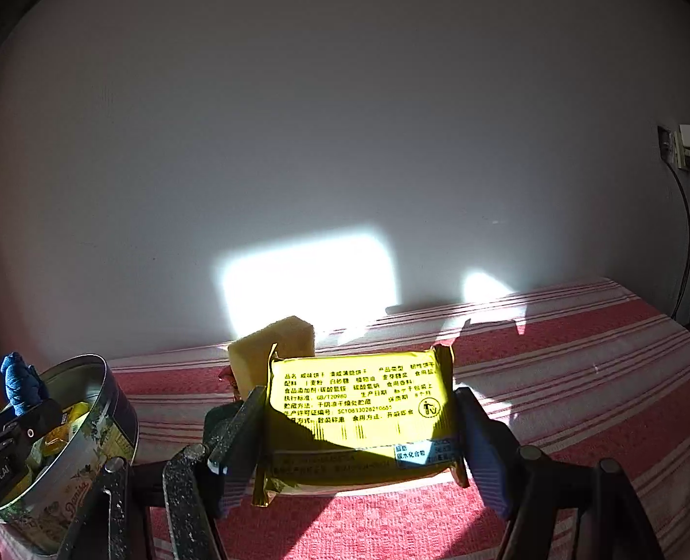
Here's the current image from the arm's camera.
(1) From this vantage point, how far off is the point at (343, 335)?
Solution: The z-distance from the camera to the point at (343, 335) is 0.379 m.
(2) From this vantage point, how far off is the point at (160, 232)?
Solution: The z-distance from the camera to the point at (160, 232) is 0.332 m.
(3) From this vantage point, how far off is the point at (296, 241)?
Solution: The z-distance from the camera to the point at (296, 241) is 0.349 m.
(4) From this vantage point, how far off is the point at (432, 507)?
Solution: The z-distance from the camera to the point at (432, 507) is 0.150 m.
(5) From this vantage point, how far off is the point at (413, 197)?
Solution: The z-distance from the camera to the point at (413, 197) is 0.330 m.
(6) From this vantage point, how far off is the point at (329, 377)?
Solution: The z-distance from the camera to the point at (329, 377) is 0.102 m.
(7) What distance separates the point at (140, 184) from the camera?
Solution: The estimated depth of the point at (140, 184) from the camera is 0.305 m.
